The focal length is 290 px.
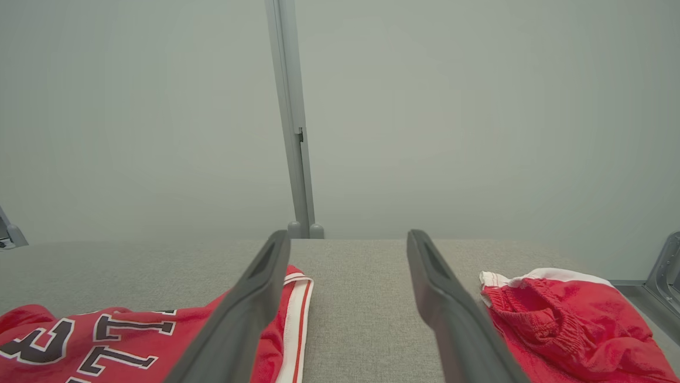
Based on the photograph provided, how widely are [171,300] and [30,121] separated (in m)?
0.854

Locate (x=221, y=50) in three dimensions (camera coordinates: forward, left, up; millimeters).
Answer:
(677, 271, 321)

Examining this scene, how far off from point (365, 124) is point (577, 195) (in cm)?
55.3

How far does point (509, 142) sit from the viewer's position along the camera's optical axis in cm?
67.2

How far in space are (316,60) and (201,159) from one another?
1.313 ft

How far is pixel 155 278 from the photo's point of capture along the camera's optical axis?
1.307 ft

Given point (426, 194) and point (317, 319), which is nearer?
point (317, 319)

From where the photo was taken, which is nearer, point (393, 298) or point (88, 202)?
point (393, 298)

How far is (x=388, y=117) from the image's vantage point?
2.239ft

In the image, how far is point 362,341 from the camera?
28.1cm

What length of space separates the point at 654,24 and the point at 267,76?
0.810m

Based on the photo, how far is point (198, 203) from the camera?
837 mm

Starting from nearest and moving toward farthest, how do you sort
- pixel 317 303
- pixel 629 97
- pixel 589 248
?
pixel 317 303 < pixel 629 97 < pixel 589 248

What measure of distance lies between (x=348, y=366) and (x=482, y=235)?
63.3 centimetres

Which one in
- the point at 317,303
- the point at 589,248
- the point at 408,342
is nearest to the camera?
the point at 408,342

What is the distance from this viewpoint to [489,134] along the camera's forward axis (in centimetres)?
67.2

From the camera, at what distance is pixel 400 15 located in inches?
23.84

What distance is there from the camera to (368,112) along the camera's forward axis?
0.683 m

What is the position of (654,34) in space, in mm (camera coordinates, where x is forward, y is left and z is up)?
(559, -634, 317)

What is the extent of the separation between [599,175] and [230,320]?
89.0 centimetres

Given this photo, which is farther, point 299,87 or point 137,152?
point 137,152

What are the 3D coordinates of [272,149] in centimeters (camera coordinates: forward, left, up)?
(75.5, 17.6, 10.7)

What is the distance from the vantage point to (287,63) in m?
0.670
